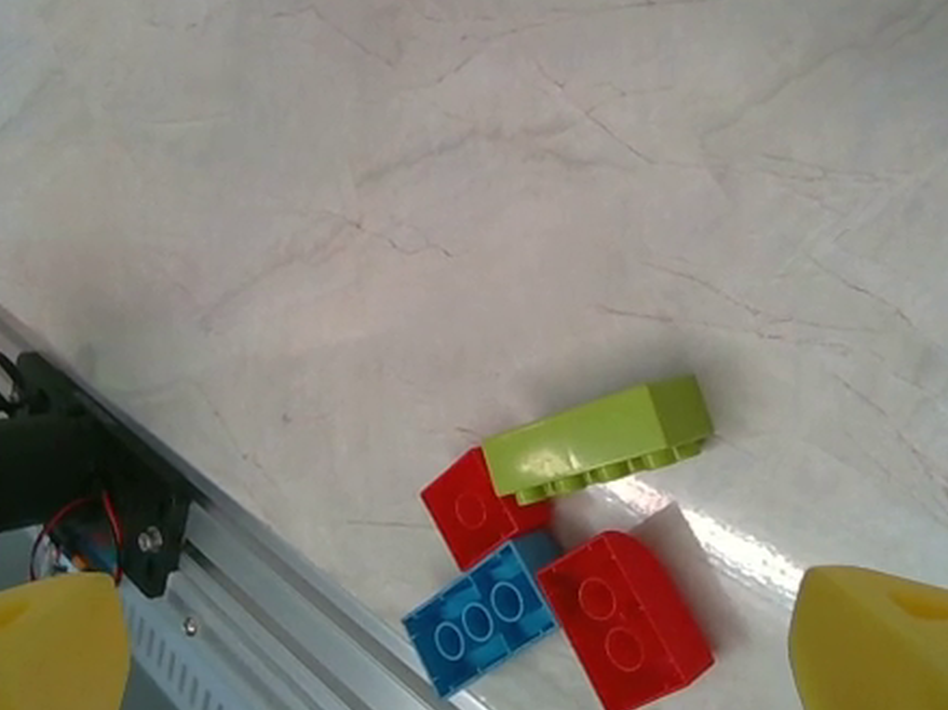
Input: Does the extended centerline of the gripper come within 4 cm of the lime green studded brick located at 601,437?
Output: Nope.
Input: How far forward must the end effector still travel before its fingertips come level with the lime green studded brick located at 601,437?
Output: Around 13.5 cm.
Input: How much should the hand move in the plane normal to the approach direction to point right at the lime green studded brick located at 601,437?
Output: Right by 4.4 cm / down by 7.4 cm.
